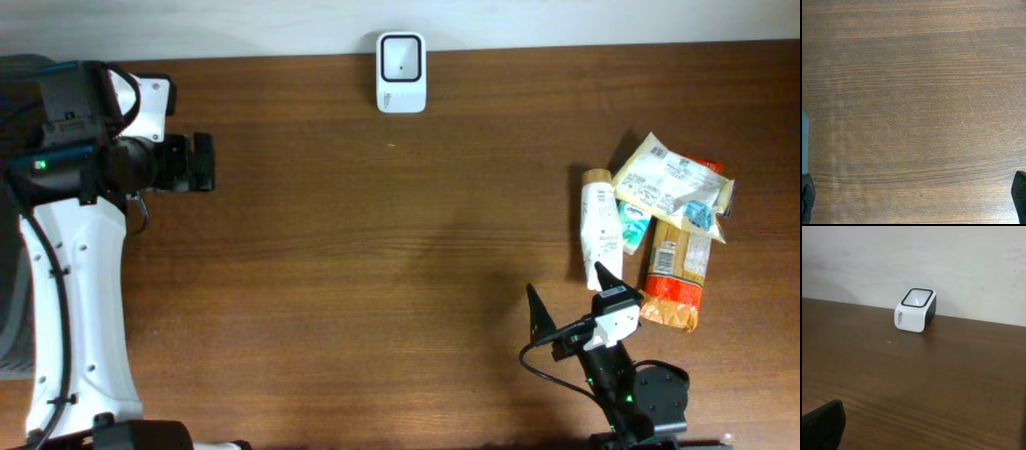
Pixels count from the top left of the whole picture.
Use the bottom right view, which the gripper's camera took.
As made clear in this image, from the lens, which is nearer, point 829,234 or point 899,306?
point 899,306

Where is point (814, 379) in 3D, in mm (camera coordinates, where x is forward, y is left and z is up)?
(408, 184, -78)

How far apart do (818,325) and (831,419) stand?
1.924 ft

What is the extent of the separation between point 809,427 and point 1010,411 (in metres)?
0.304

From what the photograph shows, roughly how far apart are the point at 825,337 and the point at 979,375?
400 mm

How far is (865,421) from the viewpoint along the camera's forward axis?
1.023ft

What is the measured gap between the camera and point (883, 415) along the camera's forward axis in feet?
1.043

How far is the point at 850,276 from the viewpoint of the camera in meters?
0.735

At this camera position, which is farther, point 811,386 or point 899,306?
point 899,306

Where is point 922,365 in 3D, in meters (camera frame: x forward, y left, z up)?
(0.425, -0.019, -0.057)

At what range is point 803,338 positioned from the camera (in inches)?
21.99

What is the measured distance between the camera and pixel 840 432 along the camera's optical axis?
98 millimetres

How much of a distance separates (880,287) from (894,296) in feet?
0.183

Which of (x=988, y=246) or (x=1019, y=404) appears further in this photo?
(x=988, y=246)

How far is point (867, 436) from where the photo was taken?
28.8 centimetres

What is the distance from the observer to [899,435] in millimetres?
284

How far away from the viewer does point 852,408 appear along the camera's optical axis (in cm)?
33.5
